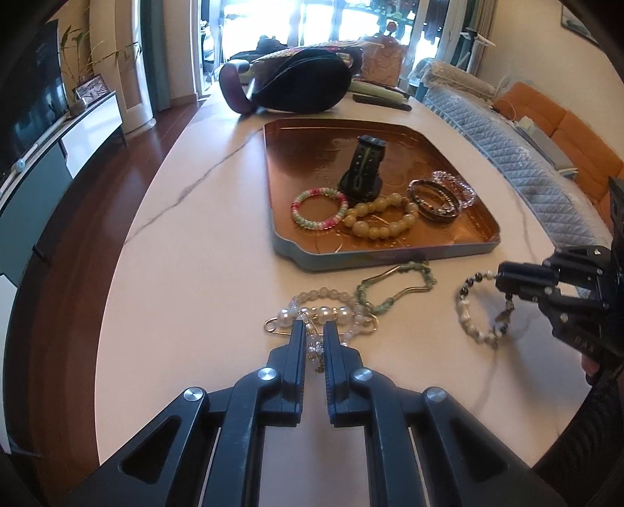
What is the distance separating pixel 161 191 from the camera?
0.22 metres

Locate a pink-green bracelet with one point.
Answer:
[318, 207]

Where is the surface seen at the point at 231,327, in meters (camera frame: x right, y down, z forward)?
(-0.053, 0.041, 0.146)

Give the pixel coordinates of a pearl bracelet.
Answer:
[332, 312]

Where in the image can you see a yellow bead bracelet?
(380, 220)

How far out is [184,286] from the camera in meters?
0.16

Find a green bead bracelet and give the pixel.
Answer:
(394, 285)

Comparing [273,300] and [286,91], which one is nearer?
[273,300]

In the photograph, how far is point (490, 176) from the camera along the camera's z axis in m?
0.33

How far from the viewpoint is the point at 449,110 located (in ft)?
3.33

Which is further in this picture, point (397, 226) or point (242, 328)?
point (397, 226)

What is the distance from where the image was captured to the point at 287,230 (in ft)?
0.64

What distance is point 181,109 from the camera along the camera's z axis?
1399 millimetres

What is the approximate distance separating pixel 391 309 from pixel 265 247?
107 mm

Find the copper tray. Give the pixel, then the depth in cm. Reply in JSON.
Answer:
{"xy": [390, 257], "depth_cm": 17.9}

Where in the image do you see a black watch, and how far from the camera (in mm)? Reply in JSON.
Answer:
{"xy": [363, 168], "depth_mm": 185}

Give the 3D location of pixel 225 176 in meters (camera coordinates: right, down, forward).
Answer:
(-0.095, -0.095, 0.235)

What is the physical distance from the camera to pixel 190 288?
0.520ft

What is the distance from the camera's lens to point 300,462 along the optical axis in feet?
0.33

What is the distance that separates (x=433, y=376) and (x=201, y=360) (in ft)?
0.50

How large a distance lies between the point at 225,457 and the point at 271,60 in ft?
1.99

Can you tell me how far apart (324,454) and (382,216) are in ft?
0.66

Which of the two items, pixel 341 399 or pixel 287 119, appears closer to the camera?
pixel 341 399
